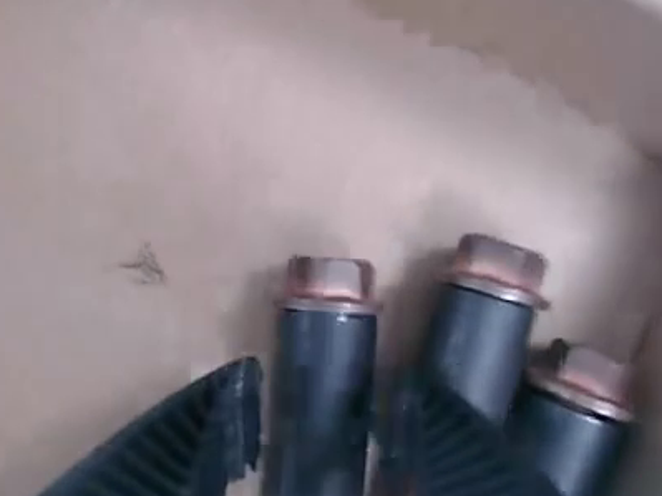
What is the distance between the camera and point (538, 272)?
14 centimeters
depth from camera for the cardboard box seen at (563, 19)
14 centimeters
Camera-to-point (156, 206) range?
16 centimeters
